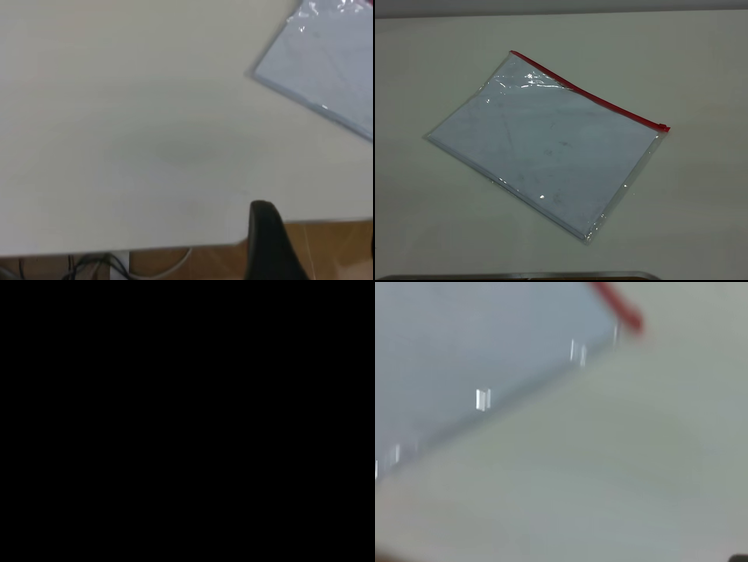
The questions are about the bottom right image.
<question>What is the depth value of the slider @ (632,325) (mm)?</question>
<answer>554mm</answer>
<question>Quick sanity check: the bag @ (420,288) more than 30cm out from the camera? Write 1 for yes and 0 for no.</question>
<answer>1</answer>
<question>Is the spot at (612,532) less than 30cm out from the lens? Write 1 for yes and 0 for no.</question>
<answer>0</answer>
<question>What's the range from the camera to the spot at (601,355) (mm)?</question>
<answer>545mm</answer>
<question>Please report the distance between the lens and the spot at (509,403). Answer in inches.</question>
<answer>21in</answer>
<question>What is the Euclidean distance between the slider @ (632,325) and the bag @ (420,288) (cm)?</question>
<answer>17cm</answer>
